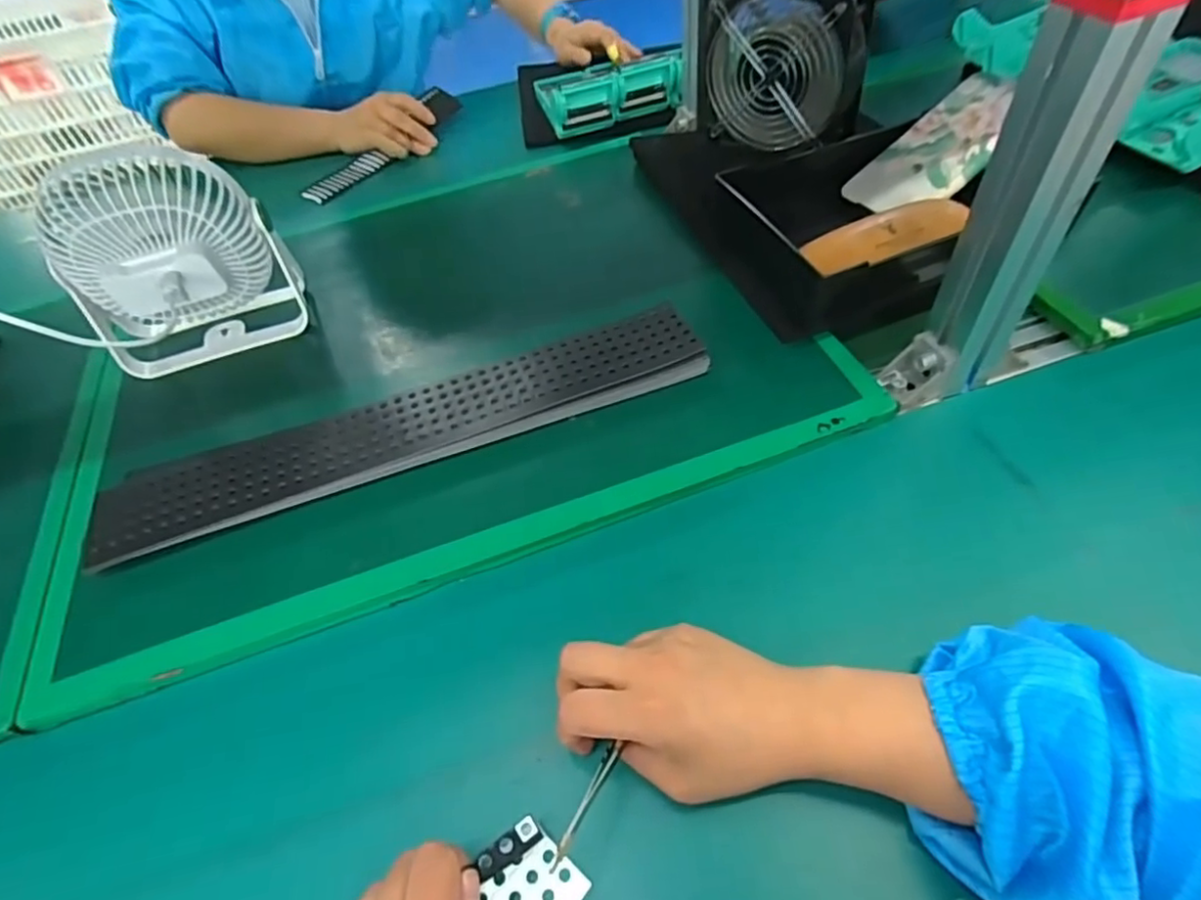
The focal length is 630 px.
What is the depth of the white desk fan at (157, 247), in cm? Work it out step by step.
Opposite edges: (54, 279), (264, 216)
True size ~ 17.6 cm
Apparent size = sqrt((264 - 54)**2 + (279 - 216)**2) = 219 px
Distance = focal length * true size / apparent size = 630 * 17.6 / 219 = 50.6 cm
